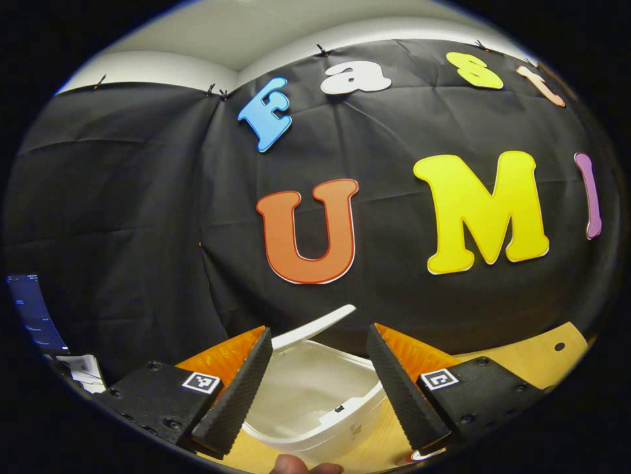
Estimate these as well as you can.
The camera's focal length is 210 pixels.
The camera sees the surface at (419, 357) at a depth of eighty-six millimetres.
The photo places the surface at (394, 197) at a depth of four hundred forty-eight millimetres.
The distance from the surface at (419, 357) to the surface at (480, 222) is four hundred seventeen millimetres.
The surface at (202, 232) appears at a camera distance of six hundred sixty-four millimetres.
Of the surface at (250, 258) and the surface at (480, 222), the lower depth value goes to the surface at (480, 222).
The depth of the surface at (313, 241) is five hundred thirty-eight millimetres.
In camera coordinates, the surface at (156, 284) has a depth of five hundred forty-six millimetres.
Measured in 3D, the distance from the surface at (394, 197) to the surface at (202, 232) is six hundred twenty millimetres.
